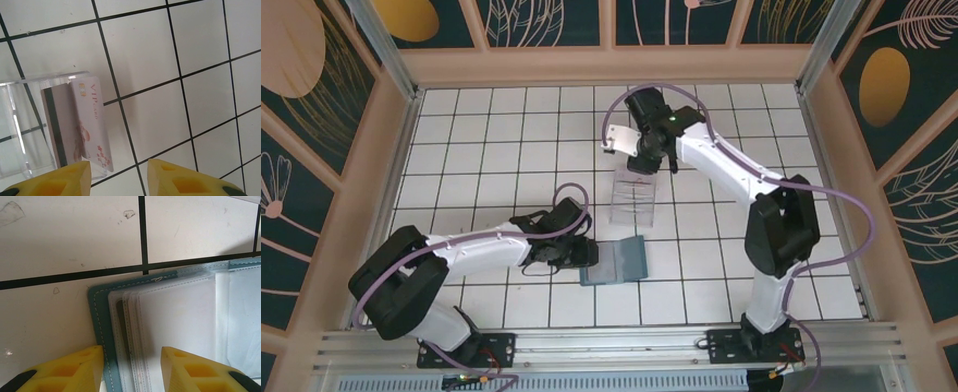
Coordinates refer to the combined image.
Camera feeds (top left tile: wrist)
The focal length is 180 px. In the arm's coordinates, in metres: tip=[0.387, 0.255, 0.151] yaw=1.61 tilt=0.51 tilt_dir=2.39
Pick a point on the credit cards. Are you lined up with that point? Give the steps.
Credit cards: at (88, 123)
Going straight down, the gripper lands at: (83, 127)
Error right in the picture ≈ 0.004 m
Error up in the picture ≈ 0.006 m
Picture right, in the arm's axes = (cos(yaw), sin(yaw)) = (cos(1.61), sin(1.61)) = (-0.039, 0.999)
Picture up, in the arm's axes = (-sin(yaw), cos(yaw)) = (-0.999, -0.039)
Move = error right × picture right + error up × picture up = 0.004 × (-0.039, 0.999) + 0.006 × (-0.999, -0.039) = (-0.006, 0.004) m
New position = tip + move = (0.387, 0.255) + (-0.006, 0.004) = (0.381, 0.259) m
Length of the move = √((-0.006)² + 0.004²) = 0.007 m
Lined up (within 0.02 m)? 0.007 < 0.02, so yes
